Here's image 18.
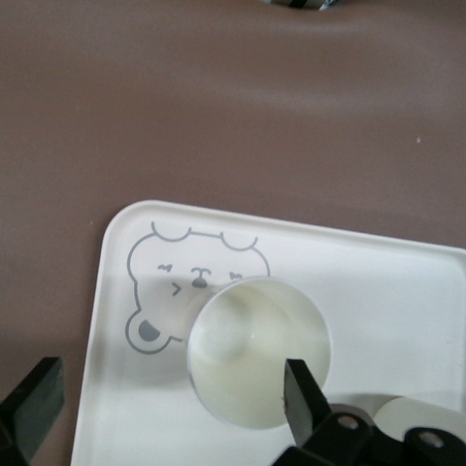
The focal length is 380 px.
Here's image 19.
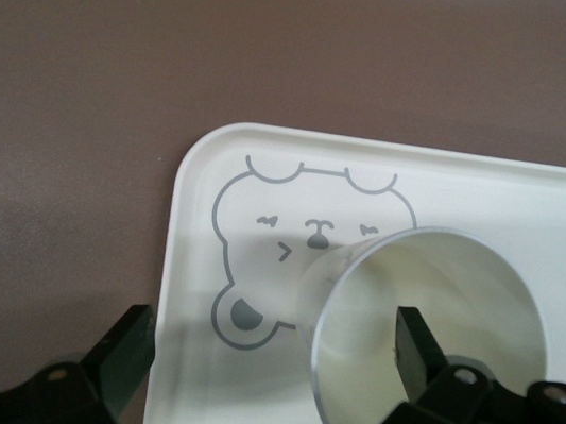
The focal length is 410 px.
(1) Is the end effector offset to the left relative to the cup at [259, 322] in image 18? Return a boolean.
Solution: True
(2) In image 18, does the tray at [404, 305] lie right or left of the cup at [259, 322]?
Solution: Right.
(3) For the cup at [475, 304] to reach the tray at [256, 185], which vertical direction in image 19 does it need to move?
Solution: Up.
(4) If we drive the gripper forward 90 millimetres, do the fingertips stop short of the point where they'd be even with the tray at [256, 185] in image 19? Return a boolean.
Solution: False
